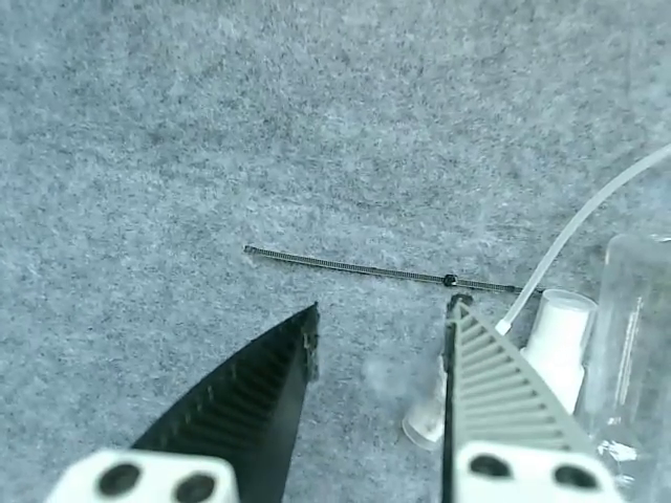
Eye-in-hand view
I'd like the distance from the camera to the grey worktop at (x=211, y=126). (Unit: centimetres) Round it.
The camera is 17 centimetres from the grey worktop at (x=211, y=126).
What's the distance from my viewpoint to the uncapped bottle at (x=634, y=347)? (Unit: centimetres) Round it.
The depth is 18 centimetres.
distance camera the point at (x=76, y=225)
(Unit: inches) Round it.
7 inches, roughly.
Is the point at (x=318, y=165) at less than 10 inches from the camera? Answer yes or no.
Yes.
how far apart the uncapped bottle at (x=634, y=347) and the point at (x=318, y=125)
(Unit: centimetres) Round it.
Somewhere around 14 centimetres.
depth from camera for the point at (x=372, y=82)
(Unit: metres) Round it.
0.16 metres from the camera.
